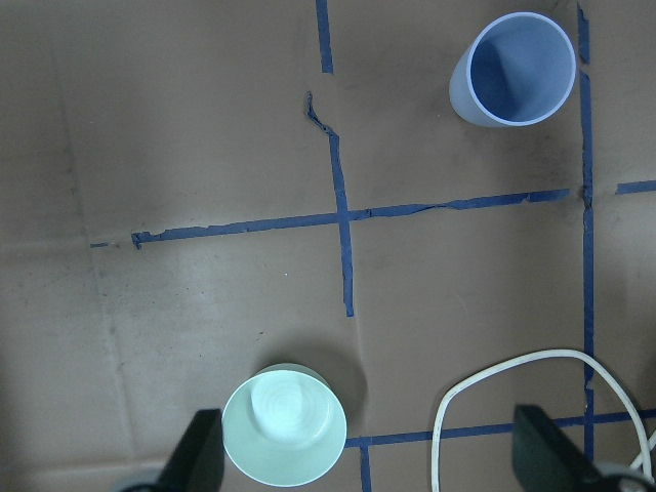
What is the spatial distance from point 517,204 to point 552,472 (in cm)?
37.4

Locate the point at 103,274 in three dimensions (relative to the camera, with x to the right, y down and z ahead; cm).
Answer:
(-23.0, 3.1, 47.0)

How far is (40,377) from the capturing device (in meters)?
0.488

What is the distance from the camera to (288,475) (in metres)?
0.466

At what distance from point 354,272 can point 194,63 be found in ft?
0.812

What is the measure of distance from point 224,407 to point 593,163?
0.440m

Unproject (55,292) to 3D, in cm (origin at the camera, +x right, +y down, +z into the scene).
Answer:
(-27.9, 5.0, 47.3)

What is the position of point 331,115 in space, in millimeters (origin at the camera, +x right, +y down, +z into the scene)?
(-3, -120, 445)

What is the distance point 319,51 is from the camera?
436 mm

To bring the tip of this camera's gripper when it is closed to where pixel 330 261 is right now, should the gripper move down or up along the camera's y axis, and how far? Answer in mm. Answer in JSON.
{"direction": "up", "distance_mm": 41}

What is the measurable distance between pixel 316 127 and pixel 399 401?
28.9 cm

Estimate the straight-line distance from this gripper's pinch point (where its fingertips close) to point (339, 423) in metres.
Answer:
0.328

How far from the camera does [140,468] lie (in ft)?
1.656

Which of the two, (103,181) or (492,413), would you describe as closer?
(103,181)

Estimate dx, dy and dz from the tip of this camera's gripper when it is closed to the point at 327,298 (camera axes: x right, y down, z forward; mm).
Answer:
(-18, -4, 314)

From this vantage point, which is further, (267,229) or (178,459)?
(267,229)

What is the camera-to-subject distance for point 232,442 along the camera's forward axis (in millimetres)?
454

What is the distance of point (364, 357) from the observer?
19.03 inches

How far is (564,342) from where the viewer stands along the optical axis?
18.91 inches

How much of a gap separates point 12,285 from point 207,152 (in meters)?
0.240

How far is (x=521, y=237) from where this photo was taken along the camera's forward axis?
0.463 m

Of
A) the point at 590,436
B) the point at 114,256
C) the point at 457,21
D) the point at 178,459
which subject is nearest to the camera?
the point at 178,459

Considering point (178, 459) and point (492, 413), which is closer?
point (178, 459)

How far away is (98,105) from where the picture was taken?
1.453ft

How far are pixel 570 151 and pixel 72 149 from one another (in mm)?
474

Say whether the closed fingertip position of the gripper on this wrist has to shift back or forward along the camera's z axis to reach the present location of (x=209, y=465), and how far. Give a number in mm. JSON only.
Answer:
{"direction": "back", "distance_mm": 31}

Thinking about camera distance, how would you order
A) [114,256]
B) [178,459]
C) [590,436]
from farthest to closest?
[590,436] → [114,256] → [178,459]
